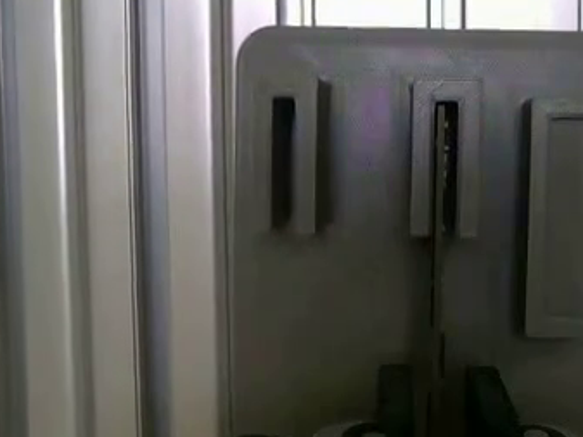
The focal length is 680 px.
> What's the depth to point (x=12, y=163), in m? Roughly is fine. Return JSON.
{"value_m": 0.20}
> Which object lies further away from the lens, point (x=289, y=164) or point (x=59, y=216)? Return JSON.
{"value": "point (x=59, y=216)"}
> What's the as-the-crow-flies distance from point (x=568, y=327) to point (x=12, y=163), in m? Roughly is fine. Return JSON.
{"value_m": 0.15}
> How far does the camera sit from point (x=191, y=263), in m? Roughly is fine. Return JSON.
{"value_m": 0.19}
> Length of the straight line joining point (x=59, y=216) and point (x=289, y=164), in m? Roughly is fine. Return JSON.
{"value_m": 0.07}
> please estimate depth for point (x=568, y=327)
Use m. Roughly is fine. Return JSON.
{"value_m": 0.16}
